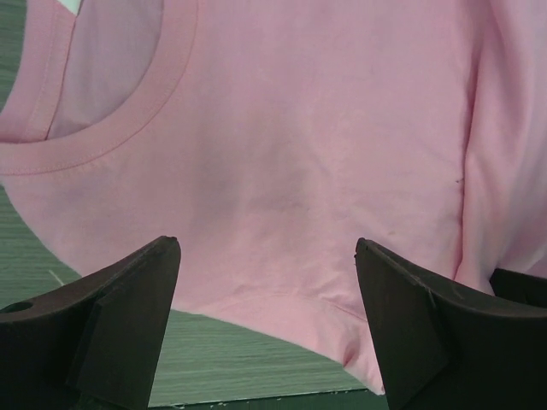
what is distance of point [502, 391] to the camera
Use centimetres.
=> Roughly 6.1 cm.
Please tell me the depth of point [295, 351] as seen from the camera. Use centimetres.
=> Roughly 26.6 cm from the viewpoint.
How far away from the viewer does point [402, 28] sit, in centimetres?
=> I'd say 22.1 cm.
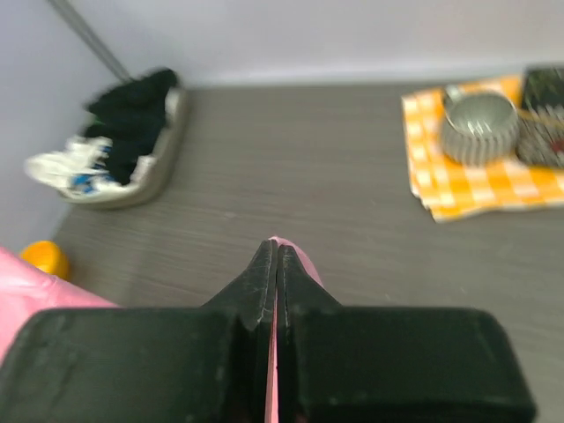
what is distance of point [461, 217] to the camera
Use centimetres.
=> Roughly 48.9 cm.
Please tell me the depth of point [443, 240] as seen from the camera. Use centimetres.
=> Roughly 48.2 cm from the viewpoint.
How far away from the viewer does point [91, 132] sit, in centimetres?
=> I'd say 77.0 cm.
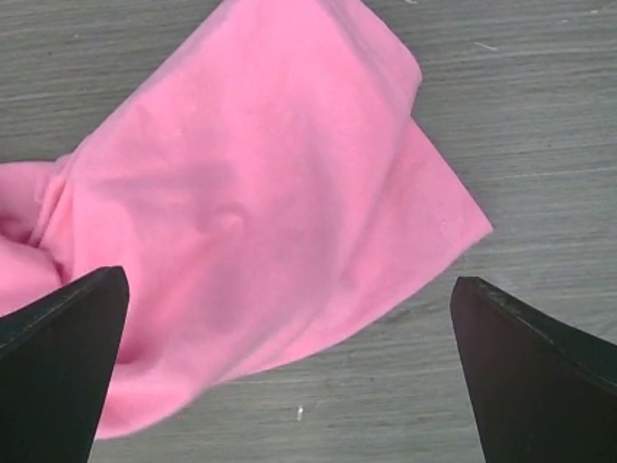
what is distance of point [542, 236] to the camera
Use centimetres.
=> Roughly 31.2 cm.
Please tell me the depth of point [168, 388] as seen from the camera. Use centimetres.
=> Roughly 26.1 cm from the viewpoint.
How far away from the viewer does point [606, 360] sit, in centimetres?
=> I'd say 8.9 cm.
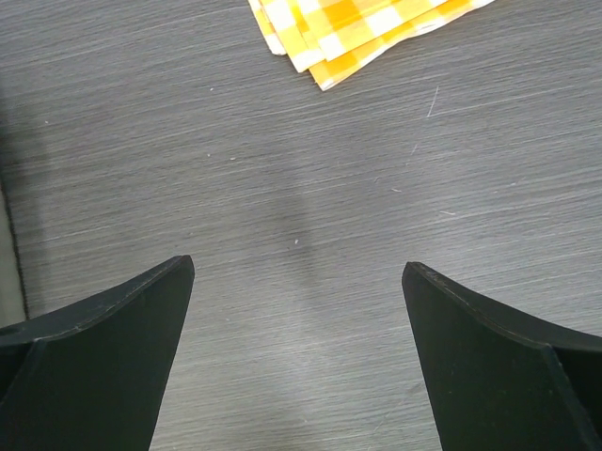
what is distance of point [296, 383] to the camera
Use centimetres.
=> Roughly 31.9 cm.
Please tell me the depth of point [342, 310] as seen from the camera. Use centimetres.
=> Roughly 31.7 cm from the viewpoint.
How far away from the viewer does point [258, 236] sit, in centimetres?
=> I'd say 32.0 cm.
